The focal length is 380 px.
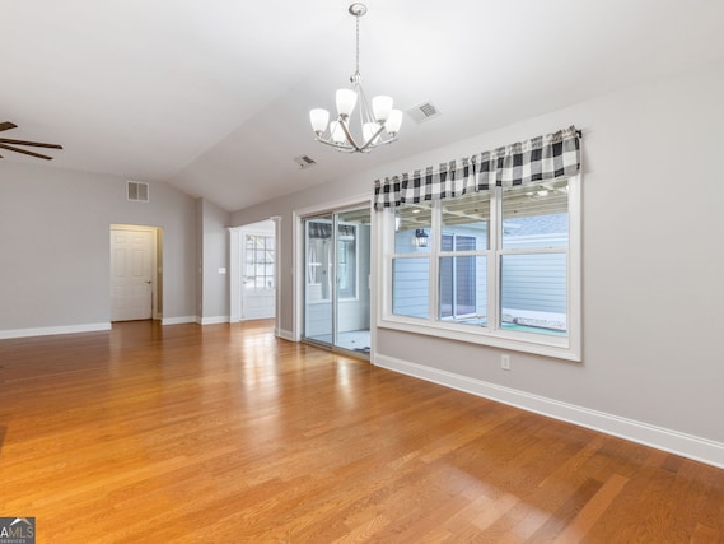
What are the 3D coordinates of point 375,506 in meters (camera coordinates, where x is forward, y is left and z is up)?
(1.98, -0.07, -1.21)

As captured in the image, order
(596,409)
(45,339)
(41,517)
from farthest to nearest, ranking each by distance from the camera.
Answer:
1. (45,339)
2. (596,409)
3. (41,517)

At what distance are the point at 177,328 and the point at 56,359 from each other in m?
2.69

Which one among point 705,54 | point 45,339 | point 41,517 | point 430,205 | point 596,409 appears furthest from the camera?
point 45,339

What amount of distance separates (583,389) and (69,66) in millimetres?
5130

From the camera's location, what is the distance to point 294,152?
4.92 m

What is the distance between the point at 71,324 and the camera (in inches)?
276

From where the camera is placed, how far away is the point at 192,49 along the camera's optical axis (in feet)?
10.2

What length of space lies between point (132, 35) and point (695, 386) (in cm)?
470

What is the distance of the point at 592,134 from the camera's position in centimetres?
290

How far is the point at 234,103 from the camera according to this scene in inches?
162

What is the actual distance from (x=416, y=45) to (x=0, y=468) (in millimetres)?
3887

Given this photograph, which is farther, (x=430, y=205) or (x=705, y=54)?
(x=430, y=205)

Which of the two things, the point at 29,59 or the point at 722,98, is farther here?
the point at 29,59

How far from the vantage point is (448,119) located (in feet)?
11.5

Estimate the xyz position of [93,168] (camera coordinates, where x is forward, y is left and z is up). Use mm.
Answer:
(6898, 4836, 1856)

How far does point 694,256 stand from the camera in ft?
8.09

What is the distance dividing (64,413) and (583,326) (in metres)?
4.29

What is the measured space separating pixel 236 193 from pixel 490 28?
221 inches

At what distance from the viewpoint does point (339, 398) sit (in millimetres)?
3617

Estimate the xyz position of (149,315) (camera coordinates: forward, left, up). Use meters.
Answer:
(8.92, 4.95, -1.01)

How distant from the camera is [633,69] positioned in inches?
102

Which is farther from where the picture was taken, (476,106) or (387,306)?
(387,306)
